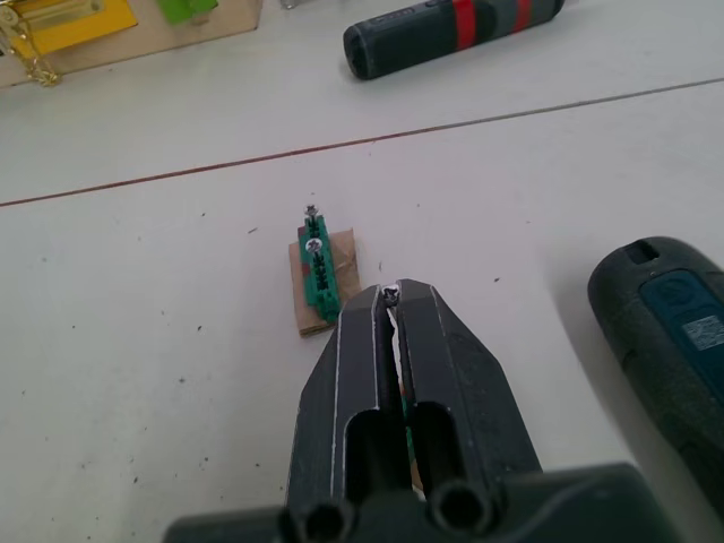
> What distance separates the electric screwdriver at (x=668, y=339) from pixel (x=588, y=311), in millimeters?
30 millimeters
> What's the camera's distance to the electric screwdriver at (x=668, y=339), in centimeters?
11.5 centimeters
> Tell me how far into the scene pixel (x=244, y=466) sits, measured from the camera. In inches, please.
5.4 inches
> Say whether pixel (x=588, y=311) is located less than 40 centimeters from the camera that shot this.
yep
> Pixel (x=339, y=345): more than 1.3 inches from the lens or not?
yep
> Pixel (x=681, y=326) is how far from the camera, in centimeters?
11.5 centimeters
